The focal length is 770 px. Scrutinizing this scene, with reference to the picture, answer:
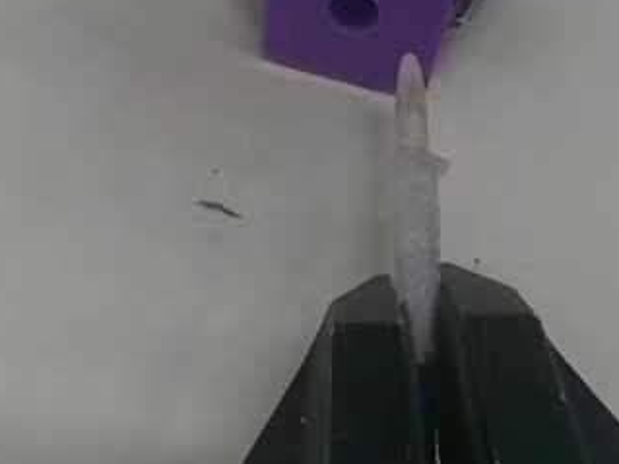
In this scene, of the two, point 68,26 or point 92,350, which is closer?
point 92,350

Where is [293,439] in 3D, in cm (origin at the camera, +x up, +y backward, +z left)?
(-1.9, -7.1, 0.1)

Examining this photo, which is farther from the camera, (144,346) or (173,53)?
(173,53)

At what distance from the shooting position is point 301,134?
12.2 cm

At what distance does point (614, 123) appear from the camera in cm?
13.1

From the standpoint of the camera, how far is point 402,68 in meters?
0.120

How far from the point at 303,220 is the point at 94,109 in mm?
37

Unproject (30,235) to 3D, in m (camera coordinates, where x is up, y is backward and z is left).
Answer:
(-0.001, -0.108, 0.039)

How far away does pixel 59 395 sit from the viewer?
0.097 meters

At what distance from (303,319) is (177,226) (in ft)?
0.075

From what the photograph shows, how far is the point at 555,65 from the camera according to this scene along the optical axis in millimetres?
136

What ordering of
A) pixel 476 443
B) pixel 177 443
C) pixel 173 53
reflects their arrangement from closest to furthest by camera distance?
pixel 476 443 < pixel 177 443 < pixel 173 53

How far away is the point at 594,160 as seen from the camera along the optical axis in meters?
0.126

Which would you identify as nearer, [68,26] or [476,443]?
[476,443]

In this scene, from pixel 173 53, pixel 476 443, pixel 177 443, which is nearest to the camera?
pixel 476 443

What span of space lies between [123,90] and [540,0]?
8.0 cm

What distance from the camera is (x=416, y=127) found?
0.113 metres

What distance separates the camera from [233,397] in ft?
0.323

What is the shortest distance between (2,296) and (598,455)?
0.077 meters

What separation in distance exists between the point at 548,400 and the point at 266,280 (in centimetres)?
5.0

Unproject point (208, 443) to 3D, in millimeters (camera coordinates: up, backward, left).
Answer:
(-26, -95, 12)

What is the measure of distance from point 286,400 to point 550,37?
0.094 metres

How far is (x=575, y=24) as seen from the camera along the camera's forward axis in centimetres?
14.2
